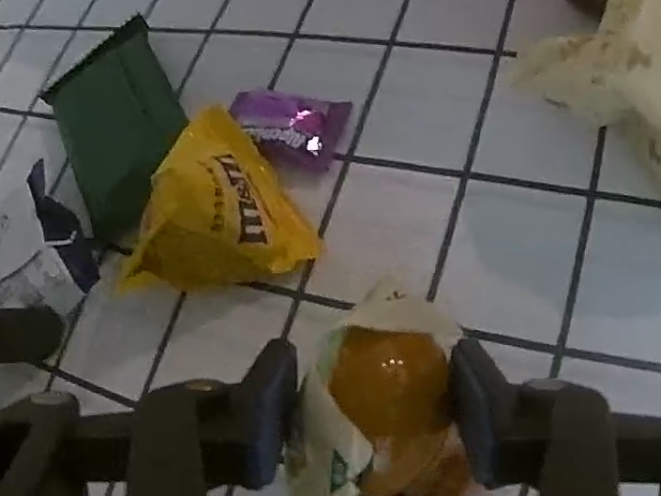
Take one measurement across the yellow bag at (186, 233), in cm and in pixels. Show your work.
Physical size ≈ 5.7 cm
Edges: (119, 280), (274, 173)
Apparent size = √((274 − 119)² + (280 − 173)²) = 188 px
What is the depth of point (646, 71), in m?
0.164
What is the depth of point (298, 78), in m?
0.243
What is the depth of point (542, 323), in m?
0.181
